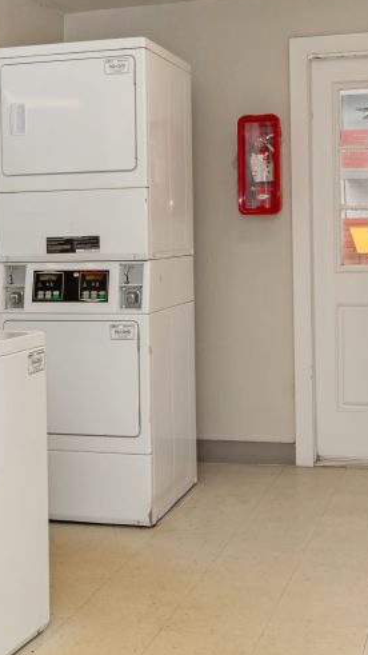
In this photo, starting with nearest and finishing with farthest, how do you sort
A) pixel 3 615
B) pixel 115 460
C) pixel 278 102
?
pixel 3 615 < pixel 115 460 < pixel 278 102

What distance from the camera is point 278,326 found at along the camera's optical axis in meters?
5.00

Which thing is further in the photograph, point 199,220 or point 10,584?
point 199,220

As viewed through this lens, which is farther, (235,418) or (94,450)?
(235,418)

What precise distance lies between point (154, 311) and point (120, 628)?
1.37 meters

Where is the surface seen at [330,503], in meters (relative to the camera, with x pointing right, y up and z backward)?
(0.65, -0.77, -4.39)

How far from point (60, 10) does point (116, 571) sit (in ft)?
9.78

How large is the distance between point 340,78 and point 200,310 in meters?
1.40

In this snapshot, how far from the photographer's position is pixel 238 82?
4.93 metres

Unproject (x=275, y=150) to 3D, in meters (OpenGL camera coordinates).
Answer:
(0.46, 0.90, -4.84)

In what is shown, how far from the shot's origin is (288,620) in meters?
3.18

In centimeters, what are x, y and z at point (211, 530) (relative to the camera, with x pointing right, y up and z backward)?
(11, -82, -408)

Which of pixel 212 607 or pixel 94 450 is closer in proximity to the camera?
pixel 212 607

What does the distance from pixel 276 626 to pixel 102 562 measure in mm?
842

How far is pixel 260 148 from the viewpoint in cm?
485

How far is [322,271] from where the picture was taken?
16.2ft

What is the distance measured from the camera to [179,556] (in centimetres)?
378

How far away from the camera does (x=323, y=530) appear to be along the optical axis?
159 inches

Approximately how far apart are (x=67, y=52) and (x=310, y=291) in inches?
69.5

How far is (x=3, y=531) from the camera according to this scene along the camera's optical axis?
2816 millimetres

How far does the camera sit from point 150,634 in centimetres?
310

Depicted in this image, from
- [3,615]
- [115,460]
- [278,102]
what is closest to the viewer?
[3,615]

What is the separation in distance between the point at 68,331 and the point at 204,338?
116 cm
